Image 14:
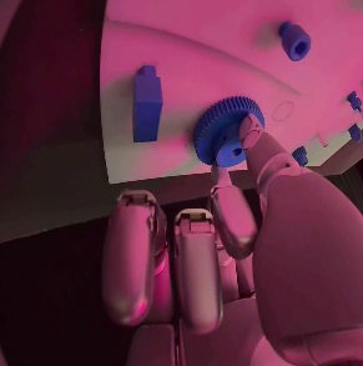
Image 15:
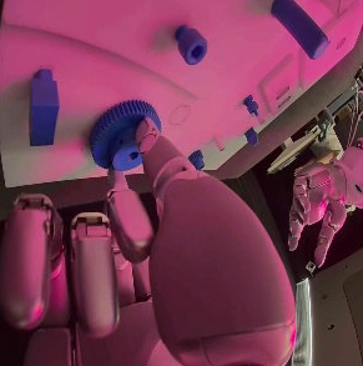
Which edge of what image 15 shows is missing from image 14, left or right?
right
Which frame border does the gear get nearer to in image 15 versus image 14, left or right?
left
